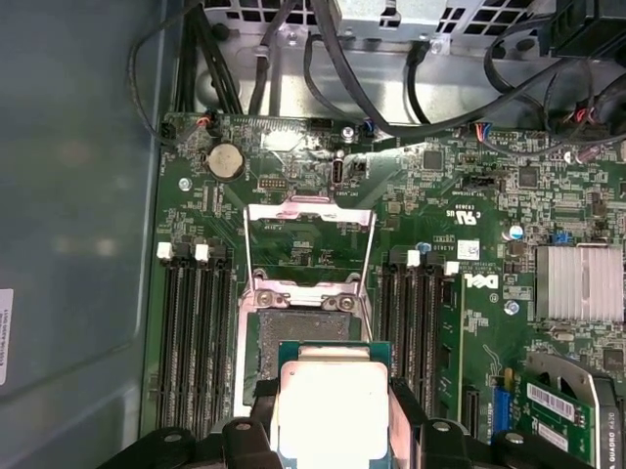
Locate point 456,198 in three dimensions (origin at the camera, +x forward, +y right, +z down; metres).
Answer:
(0.230, 0.086, -0.024)

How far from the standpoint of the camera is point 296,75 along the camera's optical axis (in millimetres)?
249

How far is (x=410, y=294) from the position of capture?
22.2 cm

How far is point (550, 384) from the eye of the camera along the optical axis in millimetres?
183

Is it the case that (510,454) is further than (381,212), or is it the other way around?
(381,212)

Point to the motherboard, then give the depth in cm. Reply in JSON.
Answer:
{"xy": [440, 191], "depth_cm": 23.1}

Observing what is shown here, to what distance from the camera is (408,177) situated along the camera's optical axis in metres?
0.231

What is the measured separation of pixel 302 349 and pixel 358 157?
12.4 centimetres

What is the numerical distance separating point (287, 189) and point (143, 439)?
15.5 centimetres

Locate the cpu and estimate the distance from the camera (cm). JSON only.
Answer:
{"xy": [333, 406], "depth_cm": 14.9}

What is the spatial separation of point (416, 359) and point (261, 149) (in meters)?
0.151

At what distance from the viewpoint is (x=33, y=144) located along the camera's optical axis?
0.129m

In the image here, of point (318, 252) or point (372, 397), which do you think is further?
point (318, 252)

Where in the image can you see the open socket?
[298,337]

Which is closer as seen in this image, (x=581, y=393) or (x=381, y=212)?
(x=581, y=393)

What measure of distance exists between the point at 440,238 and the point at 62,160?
7.55 inches

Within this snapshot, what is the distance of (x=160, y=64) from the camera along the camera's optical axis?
227 millimetres

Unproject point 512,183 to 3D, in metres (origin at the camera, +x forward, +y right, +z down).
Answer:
(0.232, 0.121, -0.033)

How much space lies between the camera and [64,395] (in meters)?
0.152

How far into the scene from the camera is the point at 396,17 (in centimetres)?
15.4
